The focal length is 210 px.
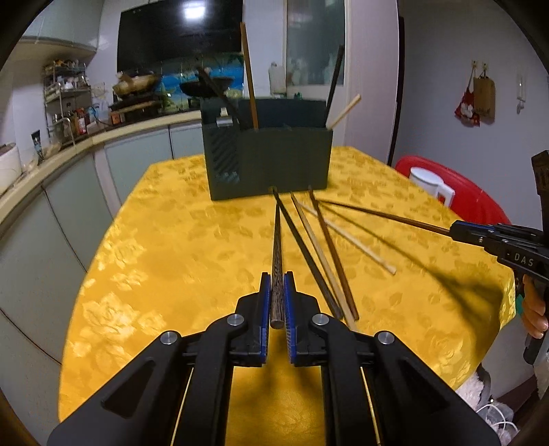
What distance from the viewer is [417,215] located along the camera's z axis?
0.320m

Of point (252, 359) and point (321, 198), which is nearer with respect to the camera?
point (252, 359)

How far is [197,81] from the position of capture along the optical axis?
0.840 metres

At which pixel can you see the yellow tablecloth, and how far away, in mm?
[172,257], 235 mm

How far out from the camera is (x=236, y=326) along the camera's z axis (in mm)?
76

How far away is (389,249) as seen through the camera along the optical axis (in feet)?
0.820

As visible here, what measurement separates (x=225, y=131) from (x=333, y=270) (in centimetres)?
23.7

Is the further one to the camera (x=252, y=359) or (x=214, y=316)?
(x=214, y=316)

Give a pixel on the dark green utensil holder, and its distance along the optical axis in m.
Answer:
(267, 157), 0.320 m

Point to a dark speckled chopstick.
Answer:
(277, 246)

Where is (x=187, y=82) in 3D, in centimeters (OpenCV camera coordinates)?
(-45.9, -77.4, 86.5)

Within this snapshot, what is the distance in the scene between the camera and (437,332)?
5.75 inches

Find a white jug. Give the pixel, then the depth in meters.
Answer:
(431,182), 0.539 meters

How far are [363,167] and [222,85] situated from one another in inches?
37.04

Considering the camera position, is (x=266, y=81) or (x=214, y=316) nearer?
(x=214, y=316)

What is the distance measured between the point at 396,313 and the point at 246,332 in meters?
0.169

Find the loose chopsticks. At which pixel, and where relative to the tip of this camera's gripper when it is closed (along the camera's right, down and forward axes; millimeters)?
(316,246), offset (51, -12, 120)

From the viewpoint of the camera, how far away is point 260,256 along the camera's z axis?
0.240 meters

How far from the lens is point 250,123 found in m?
0.315

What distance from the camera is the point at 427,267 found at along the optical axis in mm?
220

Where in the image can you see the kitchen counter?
[52,164]

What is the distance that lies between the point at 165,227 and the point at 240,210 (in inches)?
4.61

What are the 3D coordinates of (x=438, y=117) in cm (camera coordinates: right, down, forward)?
(157.7, -106.5, 135.7)
